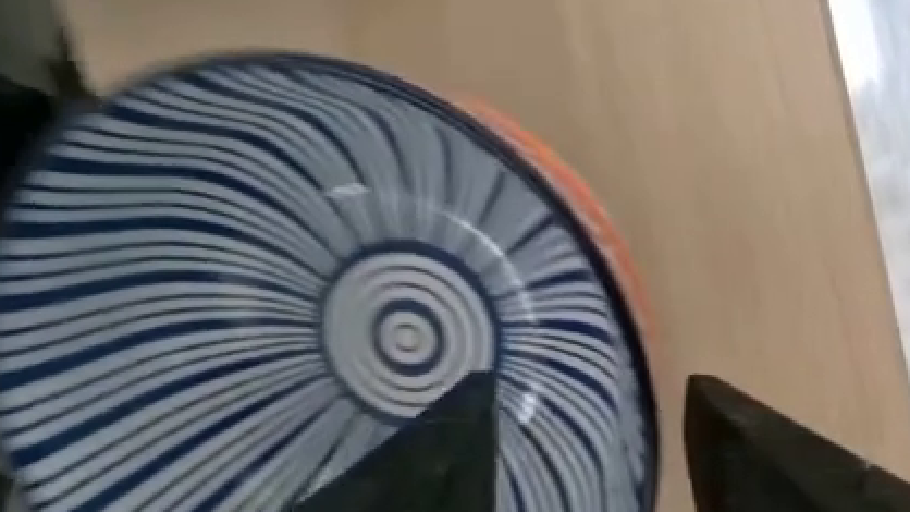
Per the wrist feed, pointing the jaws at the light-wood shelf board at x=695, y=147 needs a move up.
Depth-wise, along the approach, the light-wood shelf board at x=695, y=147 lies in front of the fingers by 0.085 m.
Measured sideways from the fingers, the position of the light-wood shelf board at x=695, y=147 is 0.033 m to the right.
